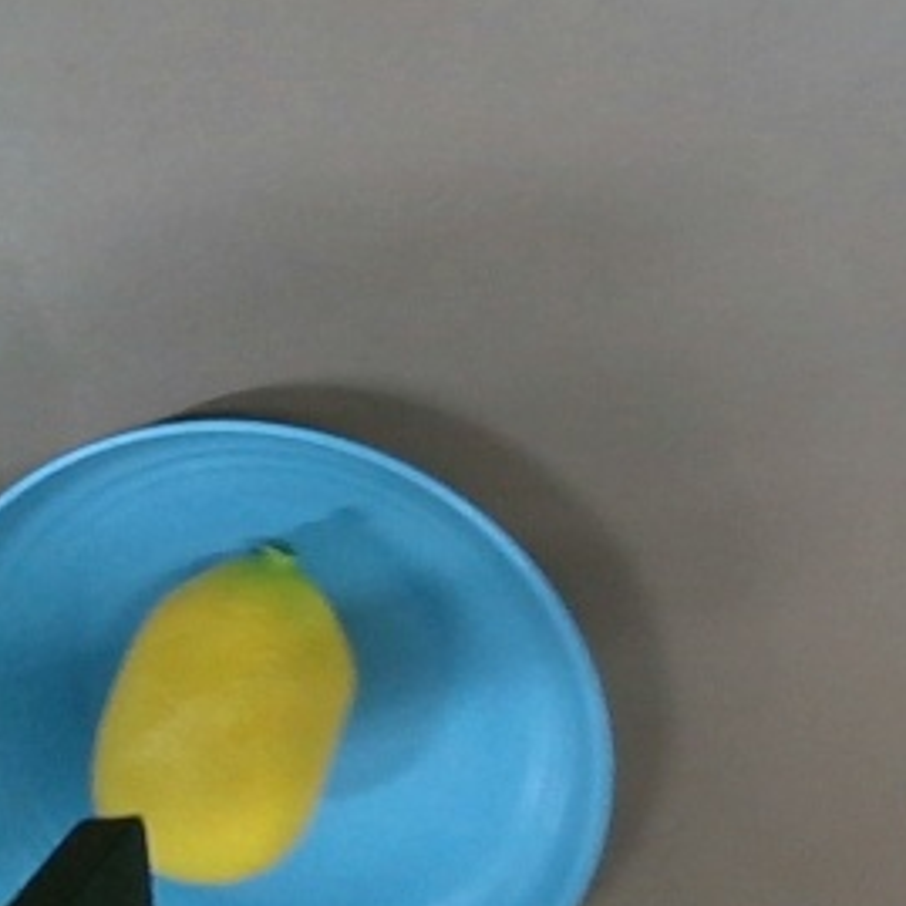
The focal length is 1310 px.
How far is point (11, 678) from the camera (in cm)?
36.3
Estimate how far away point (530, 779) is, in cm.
36.4
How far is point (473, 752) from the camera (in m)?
0.37
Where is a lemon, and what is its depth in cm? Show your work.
Pixel: (230, 695)
Edge pixels: (173, 878), (278, 551)
Apparent span = sqrt((278 - 173)^2 + (878 - 551)^2) = 343 px
Real span: about 8.3 cm
Depth = focal length * real span / apparent span = 1310 * 8.3 / 343 = 31.7 cm
